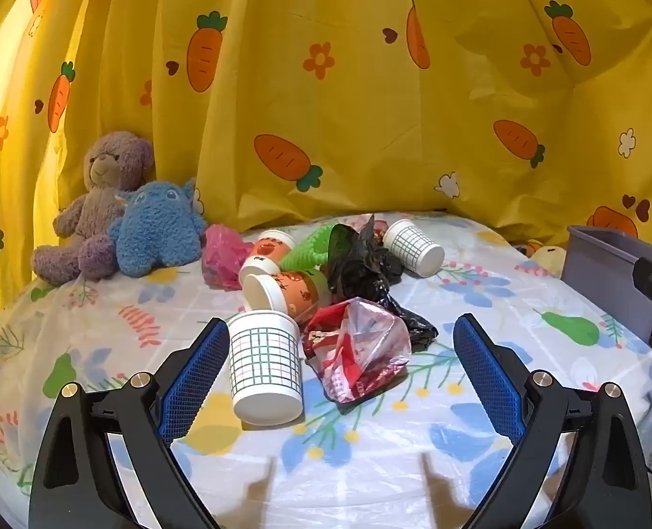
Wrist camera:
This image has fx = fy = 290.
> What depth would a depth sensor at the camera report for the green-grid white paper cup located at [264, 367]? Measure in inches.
8 in.
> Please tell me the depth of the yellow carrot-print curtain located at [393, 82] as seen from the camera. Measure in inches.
17 in.
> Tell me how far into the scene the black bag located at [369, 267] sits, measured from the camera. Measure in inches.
11 in.
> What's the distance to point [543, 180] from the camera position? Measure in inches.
22 in.
